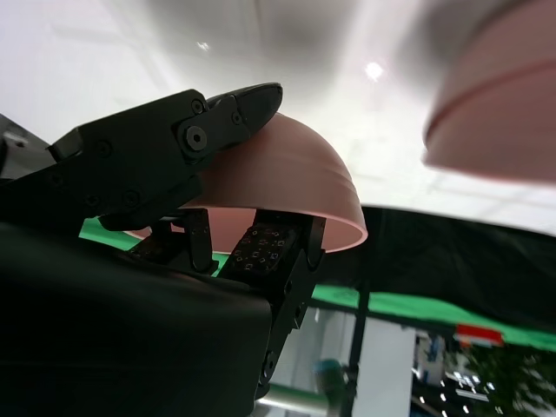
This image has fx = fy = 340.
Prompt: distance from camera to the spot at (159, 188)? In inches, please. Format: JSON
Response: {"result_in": 3.5}

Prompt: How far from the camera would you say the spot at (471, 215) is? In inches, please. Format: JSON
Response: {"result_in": 19.7}

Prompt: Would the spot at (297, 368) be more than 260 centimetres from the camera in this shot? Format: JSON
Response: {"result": false}

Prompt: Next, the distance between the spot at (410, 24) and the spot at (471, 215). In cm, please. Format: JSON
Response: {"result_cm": 38.5}

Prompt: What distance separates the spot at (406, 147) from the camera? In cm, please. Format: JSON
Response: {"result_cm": 33.8}

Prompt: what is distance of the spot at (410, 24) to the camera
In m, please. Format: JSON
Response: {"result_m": 0.196}

